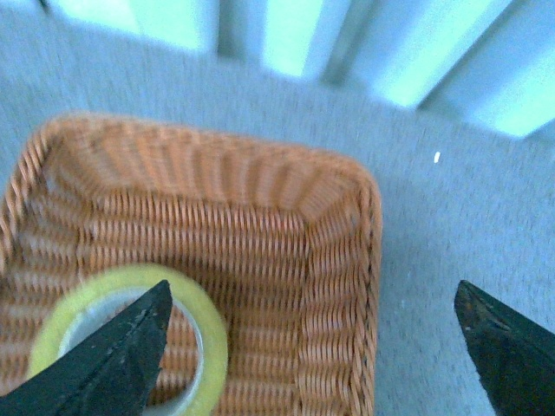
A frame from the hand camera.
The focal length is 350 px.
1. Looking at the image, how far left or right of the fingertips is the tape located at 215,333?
From here, 4.6 cm left.
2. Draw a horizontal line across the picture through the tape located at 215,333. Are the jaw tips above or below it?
The jaw tips appear above the tape located at 215,333 in the picture.
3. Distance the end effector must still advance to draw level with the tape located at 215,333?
Approximately 7.0 cm.
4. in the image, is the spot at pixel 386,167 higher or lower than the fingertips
The spot at pixel 386,167 is higher in the image.
